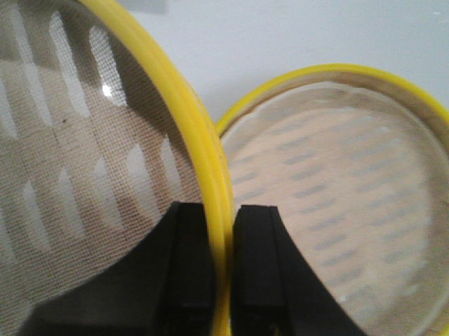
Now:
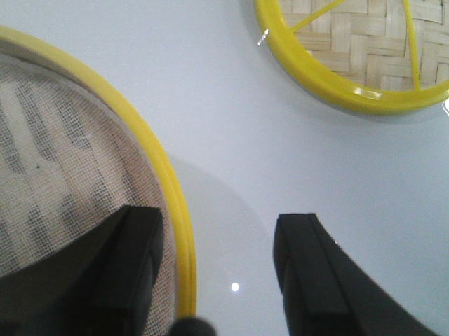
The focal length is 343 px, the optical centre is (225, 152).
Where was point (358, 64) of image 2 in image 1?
out of view
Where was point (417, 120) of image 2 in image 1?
out of view
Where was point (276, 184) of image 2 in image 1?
out of view
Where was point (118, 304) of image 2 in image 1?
on the gripper
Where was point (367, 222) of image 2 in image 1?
out of view
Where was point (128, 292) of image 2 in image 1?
on the gripper
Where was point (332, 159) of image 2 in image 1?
out of view
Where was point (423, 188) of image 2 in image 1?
out of view
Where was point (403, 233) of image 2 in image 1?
out of view
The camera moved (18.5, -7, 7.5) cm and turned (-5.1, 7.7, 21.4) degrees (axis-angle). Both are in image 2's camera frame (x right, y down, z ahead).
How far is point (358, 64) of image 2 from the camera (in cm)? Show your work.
In image 1: out of view, so can't triangulate
Depth by eye ≈ 27.5 cm
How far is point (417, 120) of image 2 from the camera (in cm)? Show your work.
In image 1: out of view, so can't triangulate
Depth by eye ≈ 30.2 cm
